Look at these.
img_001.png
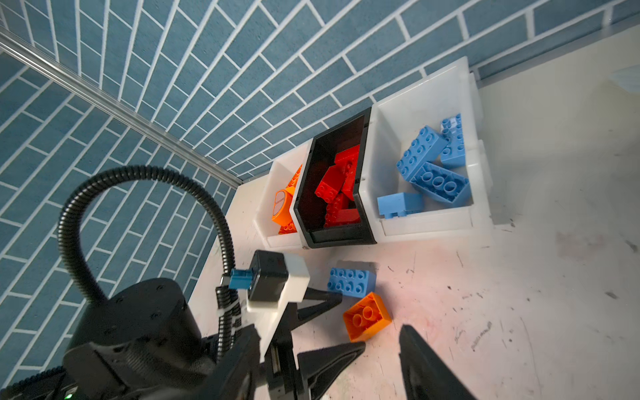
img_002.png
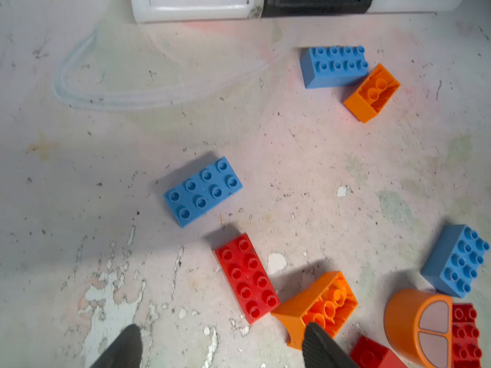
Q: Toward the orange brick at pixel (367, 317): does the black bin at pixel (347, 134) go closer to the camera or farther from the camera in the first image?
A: Closer.
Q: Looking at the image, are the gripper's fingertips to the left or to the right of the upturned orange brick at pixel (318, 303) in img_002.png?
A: Left.
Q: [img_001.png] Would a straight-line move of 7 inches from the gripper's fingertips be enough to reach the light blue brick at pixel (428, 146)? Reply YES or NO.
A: NO.
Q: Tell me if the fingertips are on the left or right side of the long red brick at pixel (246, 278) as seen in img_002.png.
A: Left.
